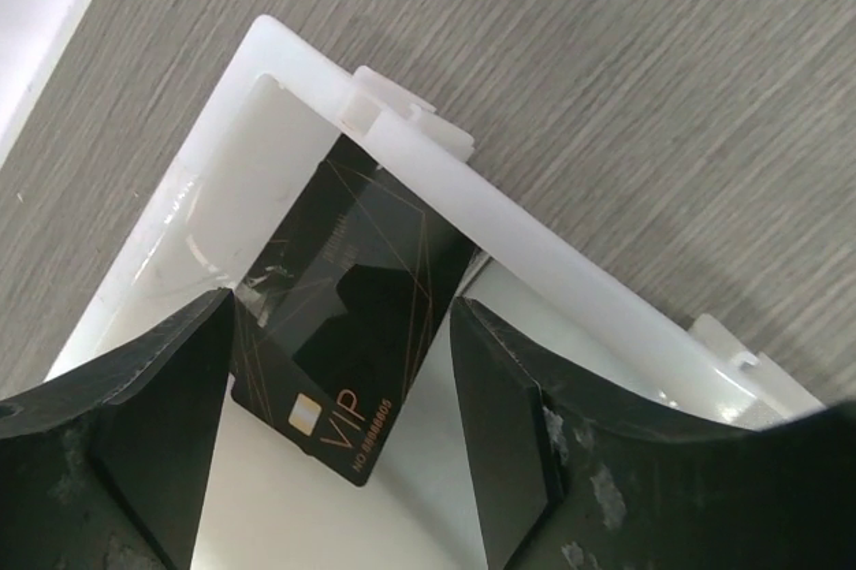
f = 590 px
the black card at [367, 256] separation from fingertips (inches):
1.2
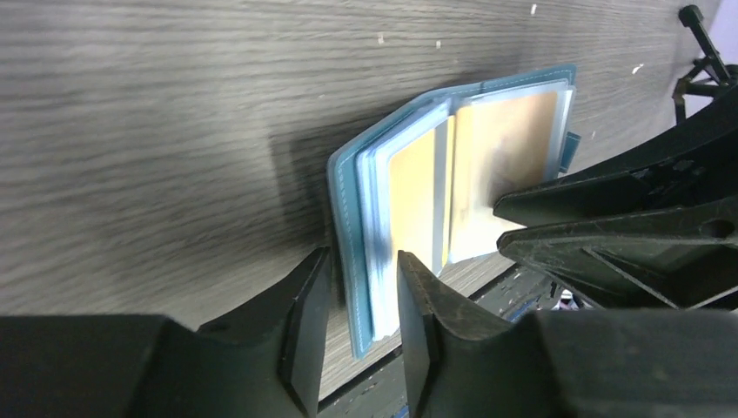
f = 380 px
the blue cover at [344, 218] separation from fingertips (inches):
0.9
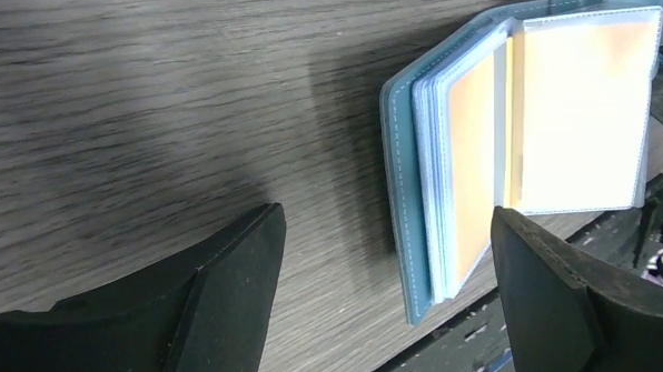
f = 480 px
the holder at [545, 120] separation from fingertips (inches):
3.5
